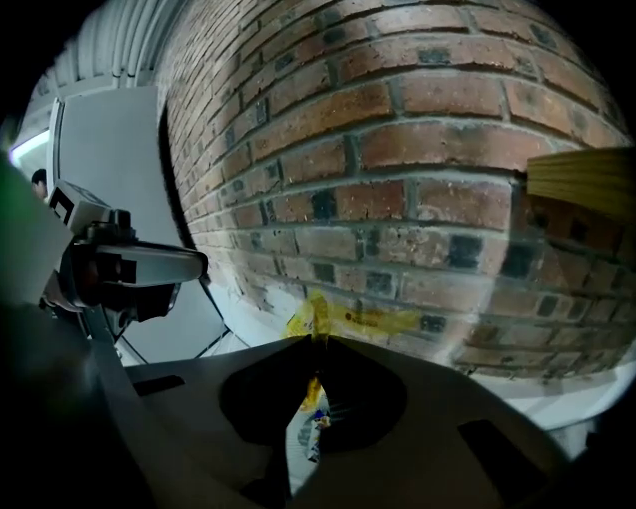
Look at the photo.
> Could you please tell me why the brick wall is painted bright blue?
It isn't blue; it's mostly reddish-brown.
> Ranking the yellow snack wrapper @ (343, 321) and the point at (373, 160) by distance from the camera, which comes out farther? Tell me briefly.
The yellow snack wrapper @ (343, 321) is the farther one.
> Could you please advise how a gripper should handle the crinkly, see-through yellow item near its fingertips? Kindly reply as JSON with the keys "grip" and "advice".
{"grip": "gentle pinch", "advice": "Close the fingertips on an edge or fold and lift slowly, as the thin material may crumple or tear."}
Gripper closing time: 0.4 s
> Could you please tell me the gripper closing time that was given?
0.4 s
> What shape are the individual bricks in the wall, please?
The bricks are rectangular.
